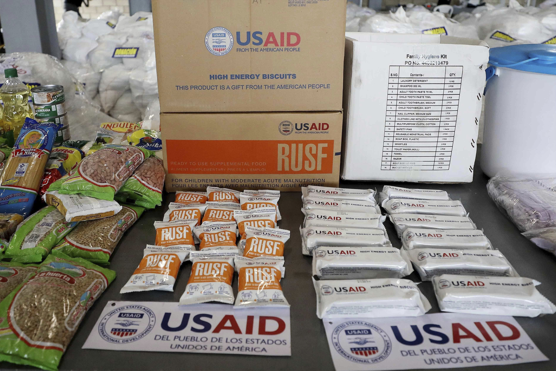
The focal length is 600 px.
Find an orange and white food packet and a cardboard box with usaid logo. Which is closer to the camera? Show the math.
Orange and white food packet: at (157, 269), depth ≈ 99.6 cm
Cardboard box with usaid logo: at (252, 150), depth ≈ 126.4 cm
Comparison: 99.6 < 126.4
Closer to the camera: orange and white food packet
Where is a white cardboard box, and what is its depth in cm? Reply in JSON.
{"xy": [412, 106], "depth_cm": 126.5}
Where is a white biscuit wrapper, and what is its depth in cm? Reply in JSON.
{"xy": [368, 298], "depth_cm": 92.3}
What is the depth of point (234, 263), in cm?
101.7
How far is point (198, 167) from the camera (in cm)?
128.3
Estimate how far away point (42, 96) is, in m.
1.445
